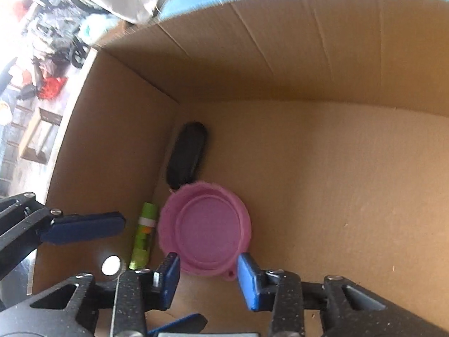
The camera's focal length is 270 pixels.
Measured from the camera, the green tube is 26.0 cm away.
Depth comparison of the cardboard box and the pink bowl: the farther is the pink bowl.
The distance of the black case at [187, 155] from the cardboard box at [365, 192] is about 16.4 cm.
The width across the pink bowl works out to 8.2 cm.
